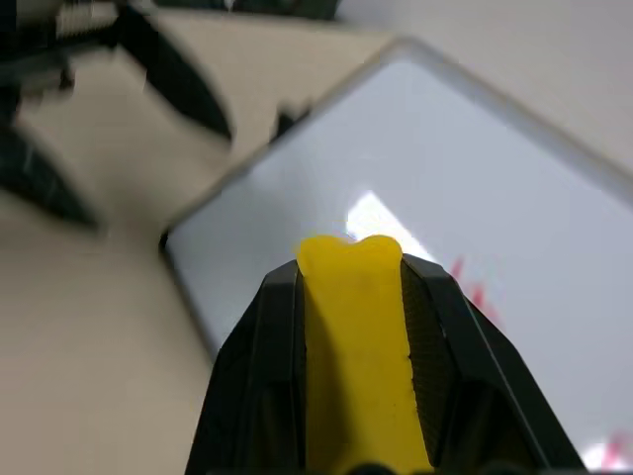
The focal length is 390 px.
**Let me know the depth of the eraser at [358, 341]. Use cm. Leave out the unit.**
9

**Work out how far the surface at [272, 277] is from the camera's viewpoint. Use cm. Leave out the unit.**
9

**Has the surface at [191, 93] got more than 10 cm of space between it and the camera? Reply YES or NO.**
YES

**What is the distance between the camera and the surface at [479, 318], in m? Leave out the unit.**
0.07

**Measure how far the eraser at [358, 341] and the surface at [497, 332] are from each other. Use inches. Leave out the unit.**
1

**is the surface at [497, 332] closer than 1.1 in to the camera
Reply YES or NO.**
NO

